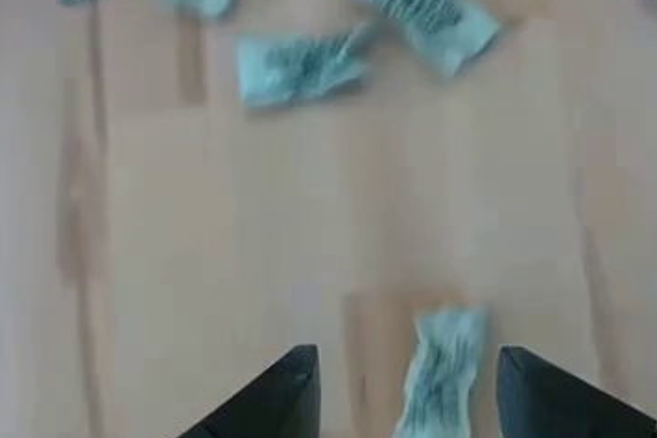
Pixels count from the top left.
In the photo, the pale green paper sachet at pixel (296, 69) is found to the left of the gripper.
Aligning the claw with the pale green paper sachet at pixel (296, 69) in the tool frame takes 0.03 meters to the left and 0.05 meters up.
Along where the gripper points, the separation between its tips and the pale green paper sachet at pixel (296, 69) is 0.13 meters.
